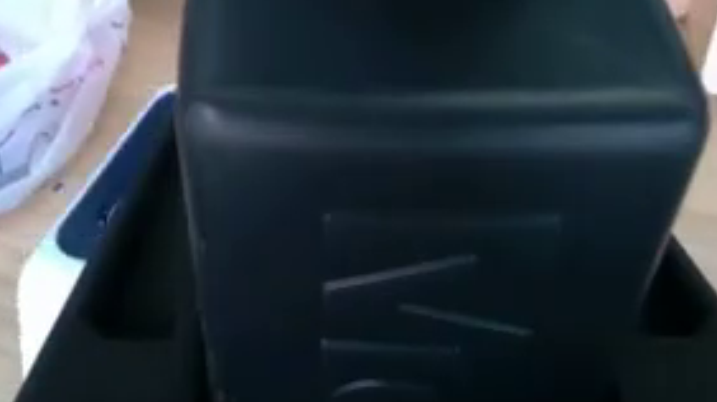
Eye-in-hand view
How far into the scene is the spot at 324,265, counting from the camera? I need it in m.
about 0.064 m
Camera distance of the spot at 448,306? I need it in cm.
about 6.7 cm
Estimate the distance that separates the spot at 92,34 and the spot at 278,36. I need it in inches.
about 14.5 in
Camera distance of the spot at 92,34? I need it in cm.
about 39.8 cm
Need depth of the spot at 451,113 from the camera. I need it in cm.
about 5.7 cm
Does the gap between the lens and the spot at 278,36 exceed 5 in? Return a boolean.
false
